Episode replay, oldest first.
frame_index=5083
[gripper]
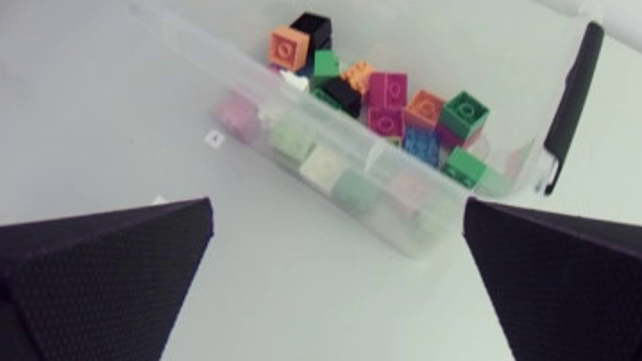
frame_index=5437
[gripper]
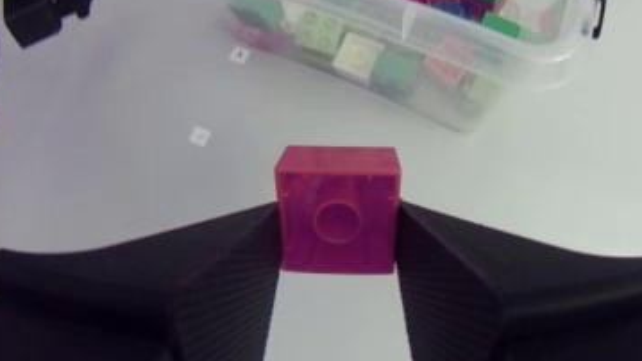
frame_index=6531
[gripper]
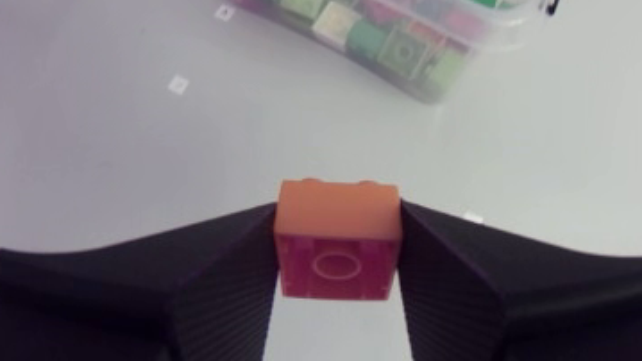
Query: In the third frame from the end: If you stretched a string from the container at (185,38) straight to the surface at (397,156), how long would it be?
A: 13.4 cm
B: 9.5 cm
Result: A
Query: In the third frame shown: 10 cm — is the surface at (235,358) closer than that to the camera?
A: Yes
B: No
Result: A
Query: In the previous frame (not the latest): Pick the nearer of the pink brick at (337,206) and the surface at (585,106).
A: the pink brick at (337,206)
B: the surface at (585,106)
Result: A
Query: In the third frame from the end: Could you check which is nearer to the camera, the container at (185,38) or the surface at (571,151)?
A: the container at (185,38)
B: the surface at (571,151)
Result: A
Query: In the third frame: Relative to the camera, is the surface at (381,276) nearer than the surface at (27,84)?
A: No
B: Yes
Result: B
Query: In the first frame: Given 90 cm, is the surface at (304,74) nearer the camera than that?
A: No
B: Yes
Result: B
